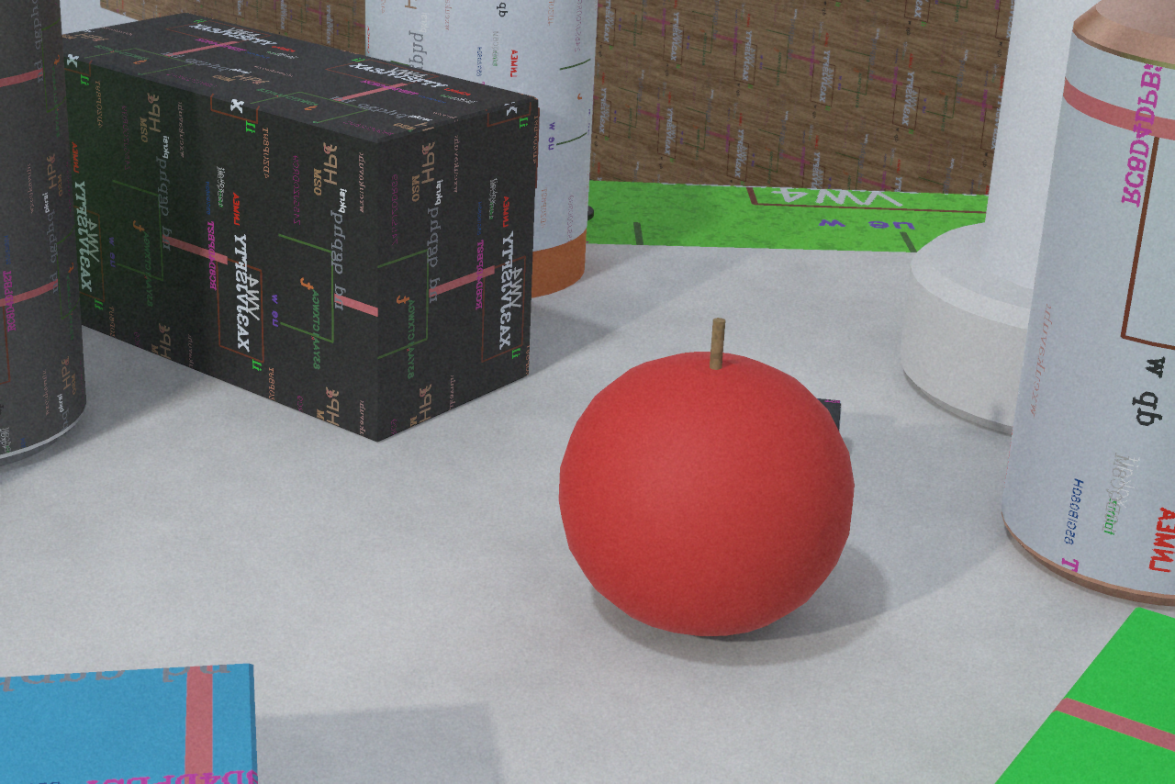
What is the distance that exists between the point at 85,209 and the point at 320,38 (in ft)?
13.446

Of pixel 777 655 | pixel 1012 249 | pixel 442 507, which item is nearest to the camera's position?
pixel 777 655

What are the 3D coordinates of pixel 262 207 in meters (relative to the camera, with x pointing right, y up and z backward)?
(-0.081, 0.046, -0.464)

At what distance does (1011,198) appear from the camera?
0.486 metres

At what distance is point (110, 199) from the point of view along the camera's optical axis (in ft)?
1.644

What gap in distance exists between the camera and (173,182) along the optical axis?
0.483 metres

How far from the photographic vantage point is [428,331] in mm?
467

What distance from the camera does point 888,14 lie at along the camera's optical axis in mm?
3253

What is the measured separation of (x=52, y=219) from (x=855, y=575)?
0.201 meters

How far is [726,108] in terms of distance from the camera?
3.585m

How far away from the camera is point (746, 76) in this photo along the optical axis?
352.7cm

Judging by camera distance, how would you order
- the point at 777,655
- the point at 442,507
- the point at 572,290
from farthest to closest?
1. the point at 572,290
2. the point at 442,507
3. the point at 777,655

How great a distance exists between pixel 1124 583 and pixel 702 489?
0.108 metres

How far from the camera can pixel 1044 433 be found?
0.407 m

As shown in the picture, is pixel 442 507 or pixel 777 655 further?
pixel 442 507

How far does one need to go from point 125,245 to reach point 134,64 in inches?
1.93

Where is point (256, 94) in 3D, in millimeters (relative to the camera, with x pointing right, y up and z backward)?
(-83, 75, -466)

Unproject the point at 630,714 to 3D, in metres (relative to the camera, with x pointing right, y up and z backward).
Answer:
(0.008, -0.062, -0.357)

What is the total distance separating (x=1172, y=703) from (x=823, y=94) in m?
3.162

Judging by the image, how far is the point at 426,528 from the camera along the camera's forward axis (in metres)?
0.423

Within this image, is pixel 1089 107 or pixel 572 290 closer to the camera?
pixel 1089 107

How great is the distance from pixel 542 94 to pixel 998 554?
20.0 cm
